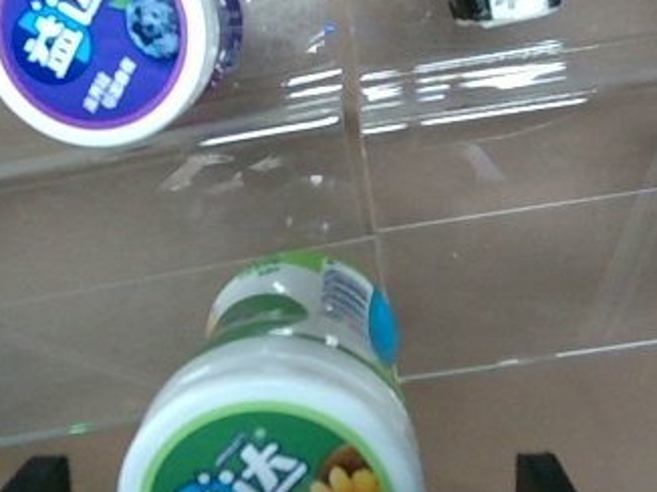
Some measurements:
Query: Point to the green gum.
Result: (x=273, y=486)
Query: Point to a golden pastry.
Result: I can't answer that: there isn't a golden pastry in the photo.
